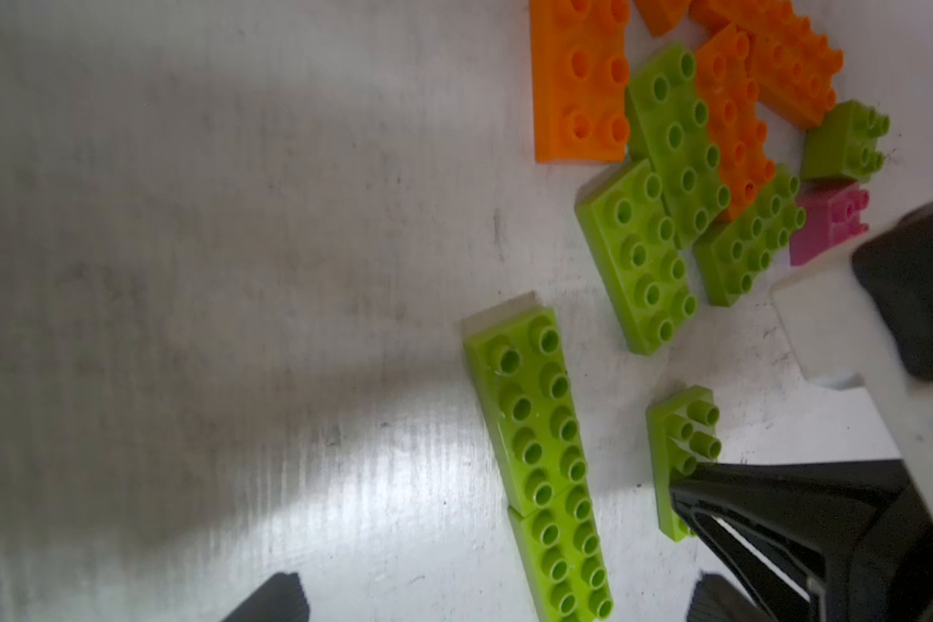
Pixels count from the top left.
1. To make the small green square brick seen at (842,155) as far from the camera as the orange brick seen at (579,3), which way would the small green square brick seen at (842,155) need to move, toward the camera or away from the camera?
toward the camera
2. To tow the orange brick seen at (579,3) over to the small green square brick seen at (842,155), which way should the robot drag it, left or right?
right
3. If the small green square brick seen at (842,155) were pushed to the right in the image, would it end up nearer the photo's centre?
no
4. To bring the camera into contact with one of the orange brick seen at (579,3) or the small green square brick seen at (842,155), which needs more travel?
the small green square brick
